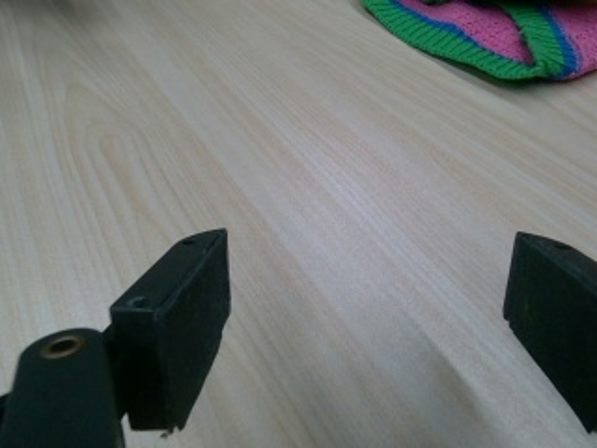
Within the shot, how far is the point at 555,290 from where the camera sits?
77mm

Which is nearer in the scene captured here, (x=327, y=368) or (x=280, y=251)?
(x=327, y=368)

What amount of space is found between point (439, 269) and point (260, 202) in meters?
0.07

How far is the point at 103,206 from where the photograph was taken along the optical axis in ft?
0.56

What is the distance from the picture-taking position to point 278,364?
127 mm

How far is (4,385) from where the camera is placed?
0.13 meters

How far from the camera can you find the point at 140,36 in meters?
0.25

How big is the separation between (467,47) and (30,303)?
227mm

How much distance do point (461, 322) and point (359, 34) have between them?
6.94 inches

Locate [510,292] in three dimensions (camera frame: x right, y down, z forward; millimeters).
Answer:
(51, 16, 93)

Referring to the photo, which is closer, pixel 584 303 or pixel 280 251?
pixel 584 303

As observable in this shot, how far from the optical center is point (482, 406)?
0.371 feet

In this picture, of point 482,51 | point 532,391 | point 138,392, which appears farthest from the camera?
point 482,51

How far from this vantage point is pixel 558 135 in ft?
0.56

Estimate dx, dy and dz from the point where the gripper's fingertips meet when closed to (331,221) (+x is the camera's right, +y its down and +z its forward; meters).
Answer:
(-0.004, -0.010, 0.045)

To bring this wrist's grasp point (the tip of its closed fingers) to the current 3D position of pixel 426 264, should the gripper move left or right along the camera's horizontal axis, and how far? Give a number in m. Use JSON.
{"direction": "right", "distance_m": 0.029}

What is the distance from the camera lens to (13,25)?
268 mm

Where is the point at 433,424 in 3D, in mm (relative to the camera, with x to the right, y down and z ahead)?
(39, 57, 112)

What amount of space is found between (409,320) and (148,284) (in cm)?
8.8

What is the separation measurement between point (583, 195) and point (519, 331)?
9.5 centimetres

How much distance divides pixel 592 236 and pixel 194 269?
14.2 centimetres

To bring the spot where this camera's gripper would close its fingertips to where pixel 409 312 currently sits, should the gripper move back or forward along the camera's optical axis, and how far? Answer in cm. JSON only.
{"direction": "forward", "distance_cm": 2.0}

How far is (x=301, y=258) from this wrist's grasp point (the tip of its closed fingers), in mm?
40

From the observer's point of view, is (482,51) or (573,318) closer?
(573,318)

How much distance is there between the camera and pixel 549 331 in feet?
0.26

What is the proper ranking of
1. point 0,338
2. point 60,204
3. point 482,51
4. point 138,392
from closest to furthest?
point 138,392
point 0,338
point 60,204
point 482,51

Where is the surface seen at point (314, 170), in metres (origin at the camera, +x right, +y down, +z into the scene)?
(0.007, -0.023, 0.173)
